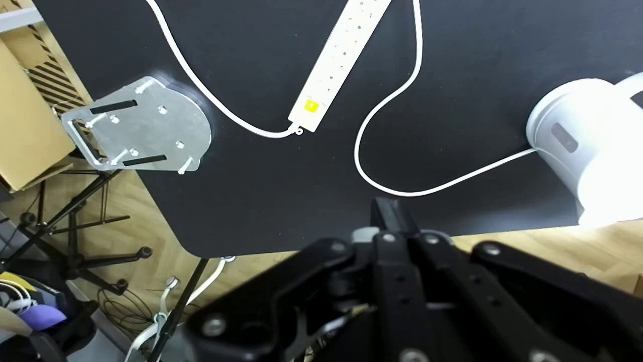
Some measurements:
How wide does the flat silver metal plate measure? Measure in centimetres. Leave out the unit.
16.7
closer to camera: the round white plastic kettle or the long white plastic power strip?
round white plastic kettle
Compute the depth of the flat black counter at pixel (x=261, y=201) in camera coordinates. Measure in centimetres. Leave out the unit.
77.5
